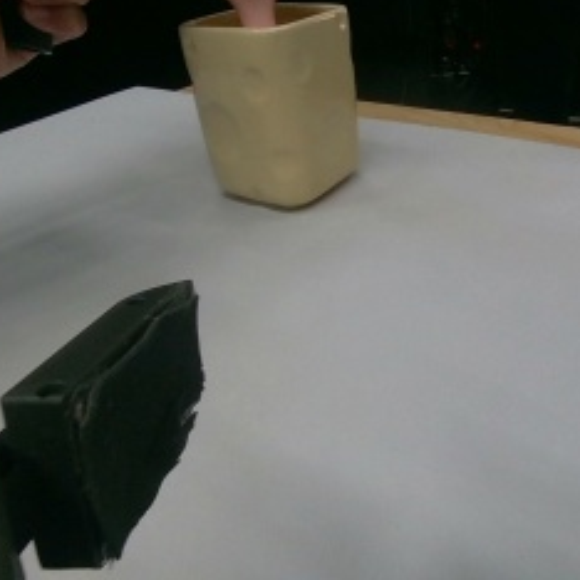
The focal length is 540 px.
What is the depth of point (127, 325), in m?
0.076
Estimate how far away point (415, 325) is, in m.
0.249
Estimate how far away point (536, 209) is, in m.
0.330
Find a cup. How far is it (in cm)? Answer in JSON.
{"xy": [278, 102], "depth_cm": 30.5}
